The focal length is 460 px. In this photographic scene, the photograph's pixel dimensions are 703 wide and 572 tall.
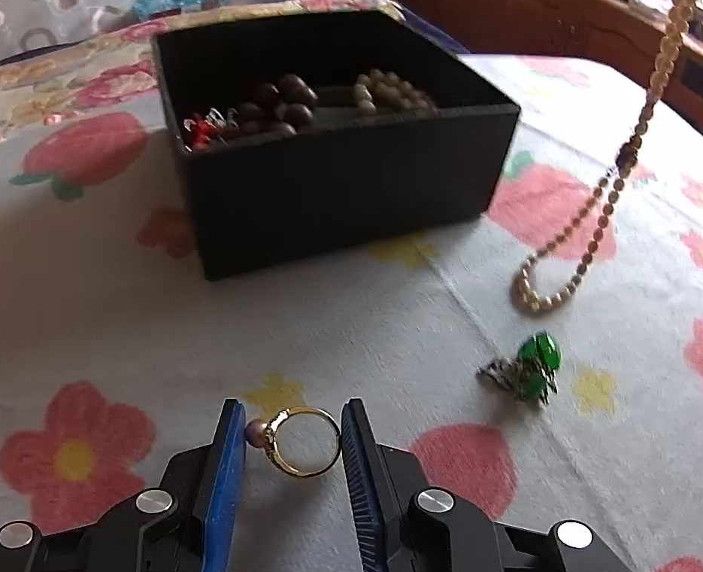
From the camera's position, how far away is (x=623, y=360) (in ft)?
0.525

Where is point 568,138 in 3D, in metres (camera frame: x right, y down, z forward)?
(0.144, -0.096, 0.269)

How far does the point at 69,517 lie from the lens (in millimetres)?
103

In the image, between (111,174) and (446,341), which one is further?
(111,174)

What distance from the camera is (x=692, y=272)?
20.0cm

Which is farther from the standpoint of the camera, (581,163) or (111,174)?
(581,163)

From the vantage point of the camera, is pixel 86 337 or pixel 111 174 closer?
pixel 86 337

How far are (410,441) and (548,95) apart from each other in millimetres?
294

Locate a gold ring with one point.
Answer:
(302, 443)

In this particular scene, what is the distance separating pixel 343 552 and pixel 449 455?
1.68 inches

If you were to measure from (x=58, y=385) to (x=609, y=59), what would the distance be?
1528mm

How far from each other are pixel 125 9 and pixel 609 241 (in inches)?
80.49

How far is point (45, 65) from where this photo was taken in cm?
93.1

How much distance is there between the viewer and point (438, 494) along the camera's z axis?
7.5 centimetres

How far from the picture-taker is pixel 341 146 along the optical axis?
14.1cm

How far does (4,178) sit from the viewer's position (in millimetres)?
200

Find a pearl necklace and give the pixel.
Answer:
(626, 155)

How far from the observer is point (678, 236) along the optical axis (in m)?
0.219

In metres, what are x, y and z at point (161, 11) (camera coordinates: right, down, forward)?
(-0.726, -1.115, 1.508)
